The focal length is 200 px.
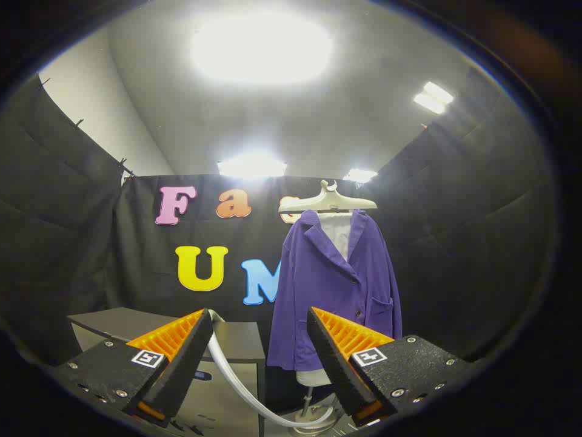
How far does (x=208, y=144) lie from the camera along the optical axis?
2564 millimetres

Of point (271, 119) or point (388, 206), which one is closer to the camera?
point (388, 206)

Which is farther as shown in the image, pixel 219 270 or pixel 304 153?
pixel 304 153

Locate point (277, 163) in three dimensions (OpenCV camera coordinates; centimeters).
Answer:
(-20.3, -109.7, 334.2)

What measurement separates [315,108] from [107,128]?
226.9 cm

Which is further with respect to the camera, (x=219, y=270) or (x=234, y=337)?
(x=219, y=270)

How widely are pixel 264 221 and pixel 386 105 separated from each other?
7.543 feet

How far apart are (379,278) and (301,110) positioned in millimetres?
2312

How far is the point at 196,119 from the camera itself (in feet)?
6.563

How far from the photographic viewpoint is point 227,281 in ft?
3.269

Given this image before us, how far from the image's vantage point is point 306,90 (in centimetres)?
176.9

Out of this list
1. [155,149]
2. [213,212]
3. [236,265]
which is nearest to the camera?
[236,265]

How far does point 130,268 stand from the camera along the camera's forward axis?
2.732 ft

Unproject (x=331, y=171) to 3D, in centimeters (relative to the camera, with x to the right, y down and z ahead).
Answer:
(79.9, -103.4, 370.4)

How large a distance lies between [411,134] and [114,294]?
12.889 ft

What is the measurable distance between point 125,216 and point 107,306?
2.240 ft

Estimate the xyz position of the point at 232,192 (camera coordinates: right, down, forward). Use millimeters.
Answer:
(-394, -210, 1303)

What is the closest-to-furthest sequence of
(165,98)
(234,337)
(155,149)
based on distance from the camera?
1. (234,337)
2. (165,98)
3. (155,149)

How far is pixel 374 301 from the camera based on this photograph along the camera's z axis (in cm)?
53.1

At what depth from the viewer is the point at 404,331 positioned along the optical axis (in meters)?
0.779

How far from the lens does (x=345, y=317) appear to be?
0.501 metres

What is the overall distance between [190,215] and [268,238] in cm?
52.3

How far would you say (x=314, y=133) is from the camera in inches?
101.42
